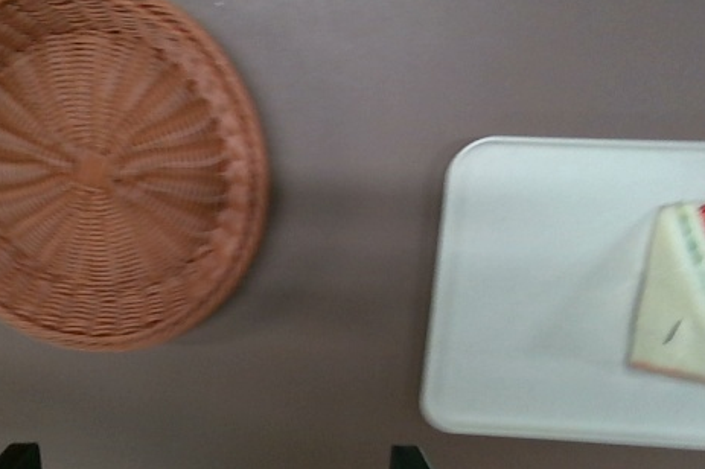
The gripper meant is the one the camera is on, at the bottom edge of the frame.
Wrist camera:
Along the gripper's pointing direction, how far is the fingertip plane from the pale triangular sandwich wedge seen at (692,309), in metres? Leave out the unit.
0.28
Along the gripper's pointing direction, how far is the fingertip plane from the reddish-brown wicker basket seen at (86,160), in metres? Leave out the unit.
0.35
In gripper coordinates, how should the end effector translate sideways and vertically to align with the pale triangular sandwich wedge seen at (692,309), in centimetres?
right 34 and down 3
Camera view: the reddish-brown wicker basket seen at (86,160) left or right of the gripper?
left
